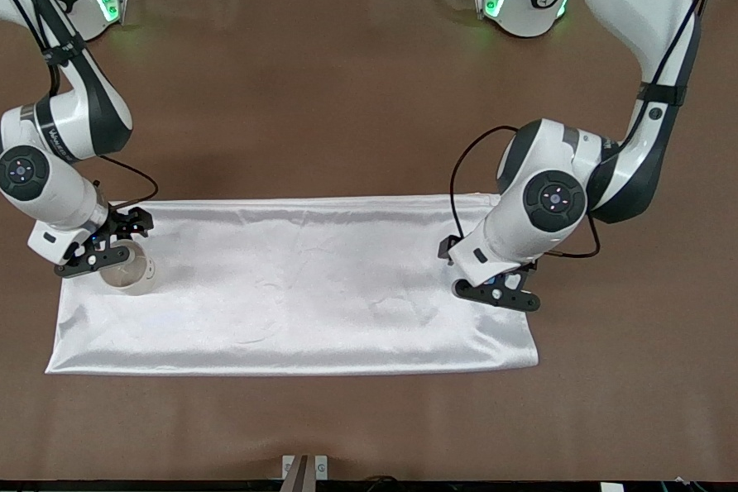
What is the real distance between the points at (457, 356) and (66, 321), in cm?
73.5
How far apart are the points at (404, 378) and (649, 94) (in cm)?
61.3
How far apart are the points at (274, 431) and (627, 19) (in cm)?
81.7
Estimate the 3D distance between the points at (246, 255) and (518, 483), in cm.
63.5
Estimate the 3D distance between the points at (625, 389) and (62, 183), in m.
1.008
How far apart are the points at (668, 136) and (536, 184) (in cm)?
17.6
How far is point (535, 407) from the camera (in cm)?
98.0
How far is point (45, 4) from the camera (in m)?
0.672
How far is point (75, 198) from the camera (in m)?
0.733
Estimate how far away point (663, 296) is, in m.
1.047
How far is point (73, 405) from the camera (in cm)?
100.3
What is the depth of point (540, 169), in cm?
61.4
